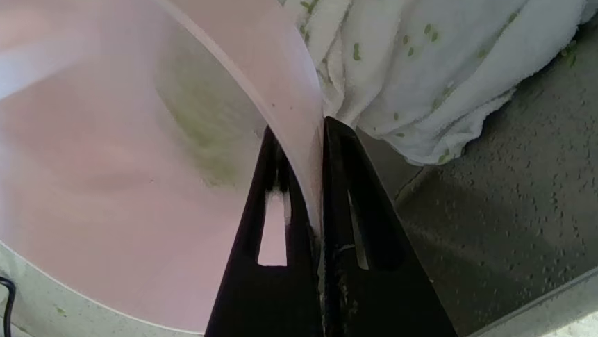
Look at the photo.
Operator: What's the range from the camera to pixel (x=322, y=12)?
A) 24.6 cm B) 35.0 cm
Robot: B)
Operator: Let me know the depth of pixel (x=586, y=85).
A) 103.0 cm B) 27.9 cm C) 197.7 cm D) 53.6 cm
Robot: B)
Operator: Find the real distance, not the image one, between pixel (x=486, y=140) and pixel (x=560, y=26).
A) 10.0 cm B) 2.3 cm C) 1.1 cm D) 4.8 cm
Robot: A)
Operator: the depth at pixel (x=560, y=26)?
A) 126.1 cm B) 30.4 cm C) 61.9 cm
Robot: B)
